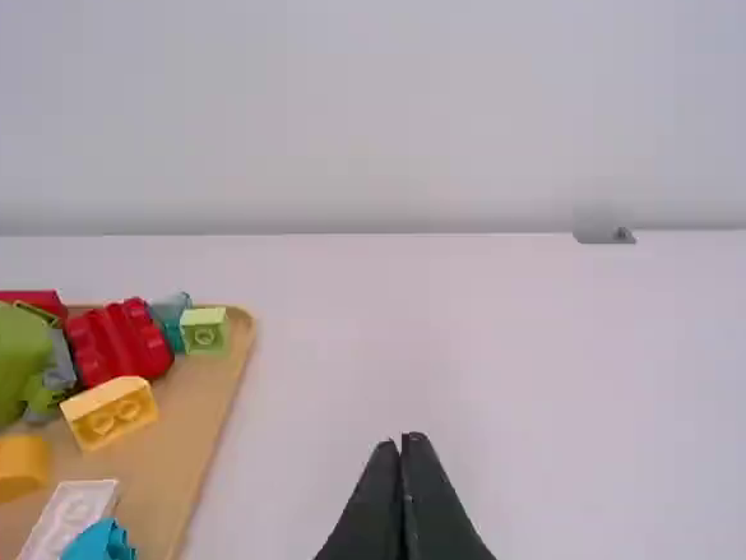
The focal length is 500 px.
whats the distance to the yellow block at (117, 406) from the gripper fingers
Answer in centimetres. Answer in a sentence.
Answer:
The gap between the jaw tips and the yellow block at (117, 406) is about 28.5 centimeters.
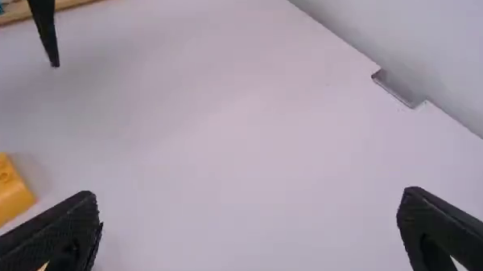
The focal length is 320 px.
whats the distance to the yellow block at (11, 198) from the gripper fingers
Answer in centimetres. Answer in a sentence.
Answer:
The gap between the jaw tips and the yellow block at (11, 198) is about 24.5 centimeters.
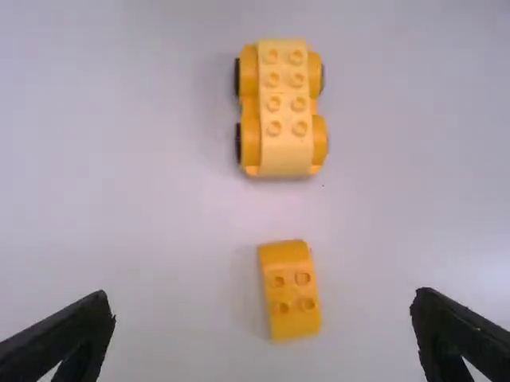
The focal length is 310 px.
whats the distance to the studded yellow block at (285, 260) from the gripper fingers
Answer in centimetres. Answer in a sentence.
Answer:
The gap between the jaw tips and the studded yellow block at (285, 260) is about 10.0 centimeters.
